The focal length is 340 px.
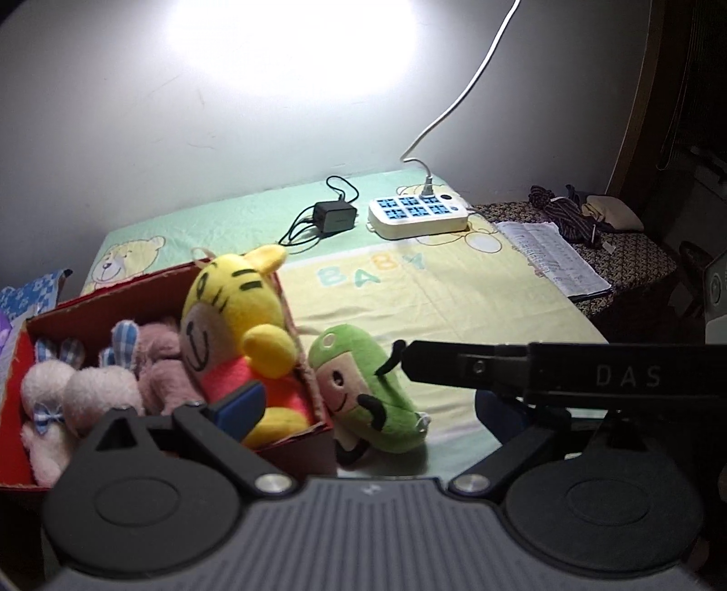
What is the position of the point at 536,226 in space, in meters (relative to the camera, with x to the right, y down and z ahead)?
(0.454, -0.212, 0.857)

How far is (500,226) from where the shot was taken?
2.672ft

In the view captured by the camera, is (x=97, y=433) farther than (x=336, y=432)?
No

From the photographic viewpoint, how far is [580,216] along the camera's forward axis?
0.842 meters

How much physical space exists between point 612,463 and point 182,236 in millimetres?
653

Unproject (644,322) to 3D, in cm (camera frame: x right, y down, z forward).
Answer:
(93.7, 7.2, 89.6)

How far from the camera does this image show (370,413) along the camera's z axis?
25.2cm

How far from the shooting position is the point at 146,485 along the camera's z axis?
47 mm

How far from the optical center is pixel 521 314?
44.2cm

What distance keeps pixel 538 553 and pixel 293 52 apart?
2.333 feet

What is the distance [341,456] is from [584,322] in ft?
1.284

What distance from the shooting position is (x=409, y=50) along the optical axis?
56.8cm

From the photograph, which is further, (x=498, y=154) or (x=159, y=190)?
(x=498, y=154)

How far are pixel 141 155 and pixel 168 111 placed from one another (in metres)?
0.103

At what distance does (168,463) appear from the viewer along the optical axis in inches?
2.23

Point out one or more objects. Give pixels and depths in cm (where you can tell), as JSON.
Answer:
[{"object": "dusty pink plush", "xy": [161, 368], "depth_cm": 22.1}, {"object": "black charger", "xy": [334, 217], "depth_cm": 53.4}, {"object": "white power strip", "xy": [418, 217], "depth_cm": 54.9}, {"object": "yellow tiger plush", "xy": [236, 328]}, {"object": "red cardboard box", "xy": [113, 296], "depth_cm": 25.2}]

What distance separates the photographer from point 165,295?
28.1 cm

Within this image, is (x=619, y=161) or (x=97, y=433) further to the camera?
(x=619, y=161)
